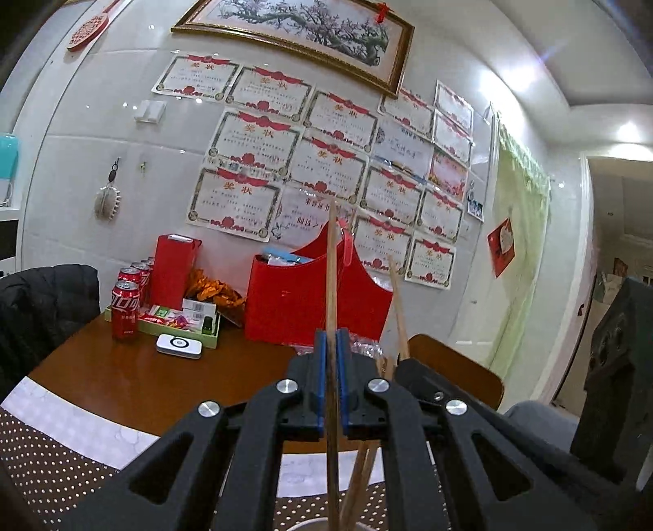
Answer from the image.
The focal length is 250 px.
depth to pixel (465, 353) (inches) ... 56
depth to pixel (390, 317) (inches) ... 40
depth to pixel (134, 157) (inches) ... 22
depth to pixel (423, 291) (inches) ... 41
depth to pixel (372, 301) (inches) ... 28
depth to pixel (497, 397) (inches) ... 20
